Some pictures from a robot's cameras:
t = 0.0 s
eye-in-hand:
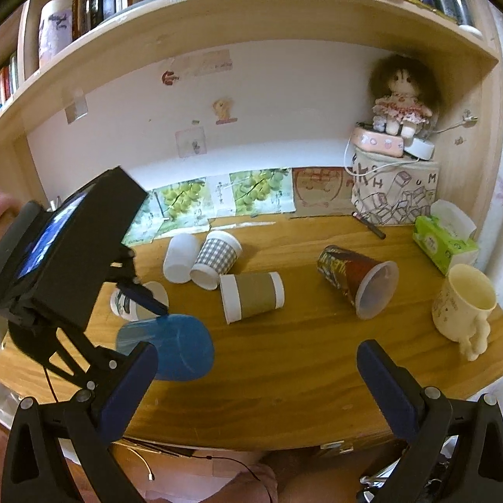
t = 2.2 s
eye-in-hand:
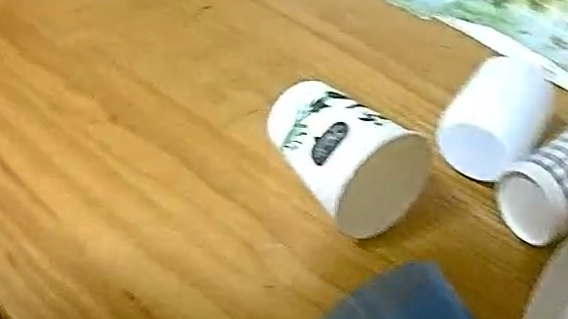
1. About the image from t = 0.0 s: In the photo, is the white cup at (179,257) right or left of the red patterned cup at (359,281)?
left
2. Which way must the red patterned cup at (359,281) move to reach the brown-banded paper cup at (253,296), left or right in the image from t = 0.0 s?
left
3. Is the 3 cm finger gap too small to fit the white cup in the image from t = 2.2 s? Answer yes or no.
Yes.
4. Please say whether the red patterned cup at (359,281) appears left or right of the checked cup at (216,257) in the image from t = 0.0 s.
right
